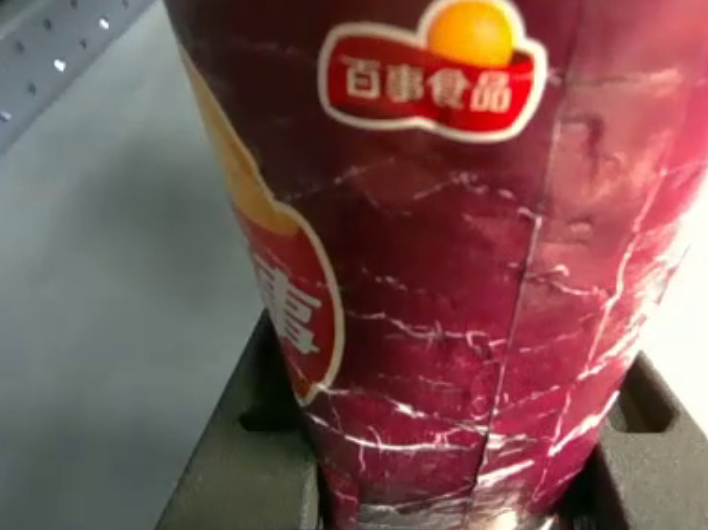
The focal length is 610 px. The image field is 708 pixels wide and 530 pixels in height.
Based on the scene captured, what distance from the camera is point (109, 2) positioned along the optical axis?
0.370m

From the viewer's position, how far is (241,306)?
0.912 ft

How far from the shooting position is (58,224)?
0.305 metres

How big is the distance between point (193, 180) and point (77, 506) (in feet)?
0.574

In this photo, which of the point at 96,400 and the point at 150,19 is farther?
the point at 150,19

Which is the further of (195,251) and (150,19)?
(150,19)

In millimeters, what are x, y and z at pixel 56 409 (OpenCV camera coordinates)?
(-113, 55, 240)

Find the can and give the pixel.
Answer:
[514, 245]

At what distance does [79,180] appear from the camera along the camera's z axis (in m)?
0.328

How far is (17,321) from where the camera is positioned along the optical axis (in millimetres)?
266

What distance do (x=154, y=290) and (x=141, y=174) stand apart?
0.083m

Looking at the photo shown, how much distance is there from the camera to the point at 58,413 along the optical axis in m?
0.239

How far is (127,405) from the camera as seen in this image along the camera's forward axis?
24.3 centimetres

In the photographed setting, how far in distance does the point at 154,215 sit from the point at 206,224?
27mm

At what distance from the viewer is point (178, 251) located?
0.983 ft

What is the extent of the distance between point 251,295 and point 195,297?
25 millimetres

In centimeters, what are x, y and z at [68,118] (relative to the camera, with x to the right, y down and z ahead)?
(-15.9, -8.2, 35.3)
